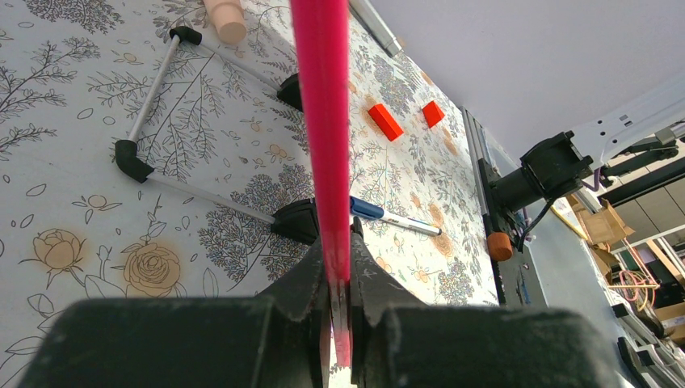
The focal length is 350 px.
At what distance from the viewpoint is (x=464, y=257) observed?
0.417 m

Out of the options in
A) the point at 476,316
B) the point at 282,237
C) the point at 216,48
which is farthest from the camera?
the point at 216,48

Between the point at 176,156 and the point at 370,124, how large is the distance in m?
0.265

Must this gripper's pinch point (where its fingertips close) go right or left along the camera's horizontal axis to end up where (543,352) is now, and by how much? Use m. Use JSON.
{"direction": "right", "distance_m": 0.020}

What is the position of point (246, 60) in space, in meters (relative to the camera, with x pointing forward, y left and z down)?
(0.326, 0.092, -0.130)

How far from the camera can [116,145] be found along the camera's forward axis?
19.2 centimetres

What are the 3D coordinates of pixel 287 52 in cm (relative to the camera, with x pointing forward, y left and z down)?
(38.7, 6.4, -16.2)

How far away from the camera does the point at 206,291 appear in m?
0.188

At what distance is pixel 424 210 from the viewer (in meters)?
0.412

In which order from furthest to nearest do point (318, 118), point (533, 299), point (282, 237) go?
point (533, 299) → point (282, 237) → point (318, 118)

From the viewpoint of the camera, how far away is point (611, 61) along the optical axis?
72.8 cm

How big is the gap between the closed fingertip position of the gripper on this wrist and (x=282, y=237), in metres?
0.105

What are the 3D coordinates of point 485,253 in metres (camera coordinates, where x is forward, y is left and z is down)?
(0.468, -0.190, 0.075)

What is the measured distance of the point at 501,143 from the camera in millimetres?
889

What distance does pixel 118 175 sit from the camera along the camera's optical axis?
0.618ft

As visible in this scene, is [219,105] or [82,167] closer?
[82,167]

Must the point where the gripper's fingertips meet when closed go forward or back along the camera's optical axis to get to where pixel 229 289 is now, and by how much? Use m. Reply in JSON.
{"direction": "forward", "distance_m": 0.049}

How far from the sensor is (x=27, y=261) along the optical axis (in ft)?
0.473

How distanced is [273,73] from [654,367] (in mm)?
825

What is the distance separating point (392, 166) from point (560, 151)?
0.289 metres

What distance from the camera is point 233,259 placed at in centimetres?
20.9

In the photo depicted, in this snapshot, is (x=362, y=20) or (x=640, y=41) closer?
(x=362, y=20)

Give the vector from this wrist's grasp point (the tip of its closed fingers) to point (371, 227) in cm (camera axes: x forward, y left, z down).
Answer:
(17.3, -2.8, 0.9)

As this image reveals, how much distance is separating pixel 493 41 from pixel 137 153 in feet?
2.467

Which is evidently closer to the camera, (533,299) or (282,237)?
(282,237)

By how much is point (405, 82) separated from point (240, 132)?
0.432 meters

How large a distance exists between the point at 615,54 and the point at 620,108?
35.4 centimetres
